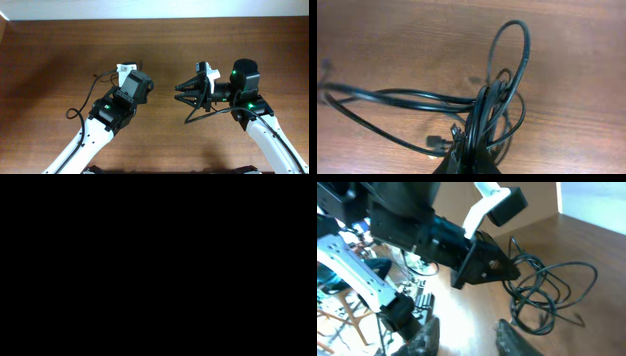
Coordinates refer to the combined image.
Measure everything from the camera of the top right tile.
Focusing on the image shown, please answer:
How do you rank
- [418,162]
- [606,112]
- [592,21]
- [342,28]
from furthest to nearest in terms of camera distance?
[592,21], [342,28], [606,112], [418,162]

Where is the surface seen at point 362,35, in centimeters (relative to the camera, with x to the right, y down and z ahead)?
(-24.5, -11.5, 34.8)

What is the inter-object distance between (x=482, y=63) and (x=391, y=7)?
0.26 meters

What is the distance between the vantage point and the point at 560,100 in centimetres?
32.1

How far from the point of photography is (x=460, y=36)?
0.36 m

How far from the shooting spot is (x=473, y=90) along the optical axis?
32.0 centimetres

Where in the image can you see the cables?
(483, 103)

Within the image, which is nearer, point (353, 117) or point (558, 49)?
point (353, 117)

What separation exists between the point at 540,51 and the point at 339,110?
1.410 feet

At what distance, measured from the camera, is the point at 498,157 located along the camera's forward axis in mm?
285

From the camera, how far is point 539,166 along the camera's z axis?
0.28 metres

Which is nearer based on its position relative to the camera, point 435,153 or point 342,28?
point 435,153

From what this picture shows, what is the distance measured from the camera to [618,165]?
28.8cm

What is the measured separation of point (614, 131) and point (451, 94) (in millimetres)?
333

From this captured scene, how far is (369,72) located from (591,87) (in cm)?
46.9

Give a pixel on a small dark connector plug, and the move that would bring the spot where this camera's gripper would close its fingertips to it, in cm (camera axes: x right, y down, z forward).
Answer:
[433,141], offset (-7.0, 6.7, 19.4)

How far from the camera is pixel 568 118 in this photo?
1.019ft

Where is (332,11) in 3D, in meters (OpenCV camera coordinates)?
(-0.326, -0.177, 0.364)

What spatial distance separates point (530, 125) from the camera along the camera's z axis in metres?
0.30
